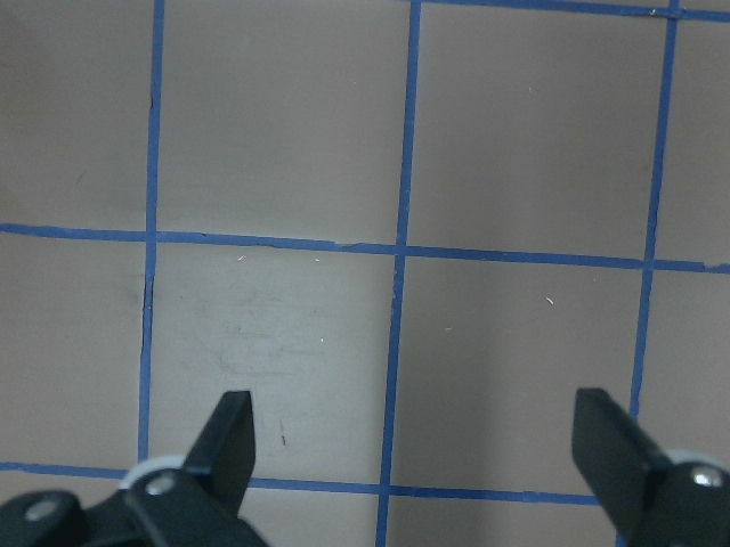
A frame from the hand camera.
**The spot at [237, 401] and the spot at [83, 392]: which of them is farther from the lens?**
spot at [83, 392]

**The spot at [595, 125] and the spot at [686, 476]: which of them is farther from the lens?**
spot at [595, 125]

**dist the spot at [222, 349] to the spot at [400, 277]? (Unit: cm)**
18.7

